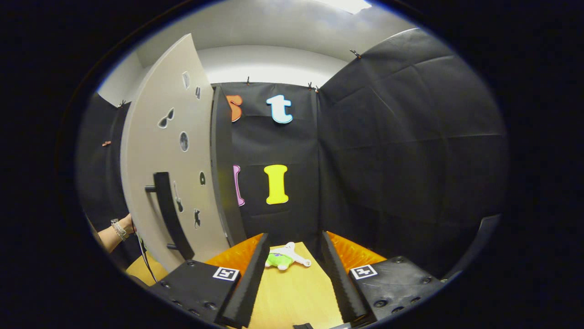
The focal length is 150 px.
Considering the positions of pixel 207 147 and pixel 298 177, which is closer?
pixel 207 147

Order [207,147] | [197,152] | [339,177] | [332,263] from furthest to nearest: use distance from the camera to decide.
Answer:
[339,177] → [207,147] → [197,152] → [332,263]

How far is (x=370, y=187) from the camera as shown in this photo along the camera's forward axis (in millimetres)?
680

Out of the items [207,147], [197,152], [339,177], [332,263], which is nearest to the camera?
[332,263]

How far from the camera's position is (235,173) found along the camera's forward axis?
89.7cm

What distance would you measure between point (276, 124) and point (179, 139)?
2.791 feet

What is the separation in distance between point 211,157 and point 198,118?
0.15m

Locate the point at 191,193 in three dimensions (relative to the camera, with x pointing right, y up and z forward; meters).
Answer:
(-0.220, -0.063, 0.256)

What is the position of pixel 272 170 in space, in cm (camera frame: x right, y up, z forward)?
(-14.3, -1.6, 99.5)

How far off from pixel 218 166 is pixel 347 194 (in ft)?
2.38

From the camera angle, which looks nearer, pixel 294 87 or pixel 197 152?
pixel 197 152

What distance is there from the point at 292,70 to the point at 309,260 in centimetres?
167.1

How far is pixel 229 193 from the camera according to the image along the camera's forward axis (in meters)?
0.56

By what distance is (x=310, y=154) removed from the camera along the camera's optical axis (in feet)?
3.56

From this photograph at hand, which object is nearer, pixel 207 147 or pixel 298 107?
pixel 207 147

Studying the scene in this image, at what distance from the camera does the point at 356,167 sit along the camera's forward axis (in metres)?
0.77

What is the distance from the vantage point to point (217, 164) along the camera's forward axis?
43.0 centimetres

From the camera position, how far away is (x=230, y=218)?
49.1 centimetres

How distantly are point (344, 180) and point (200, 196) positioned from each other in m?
0.78

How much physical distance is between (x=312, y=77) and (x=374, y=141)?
3.284ft

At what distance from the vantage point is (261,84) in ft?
3.21

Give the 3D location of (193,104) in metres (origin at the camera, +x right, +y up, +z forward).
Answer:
(-0.249, 0.180, 0.271)

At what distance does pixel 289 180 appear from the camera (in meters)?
1.03
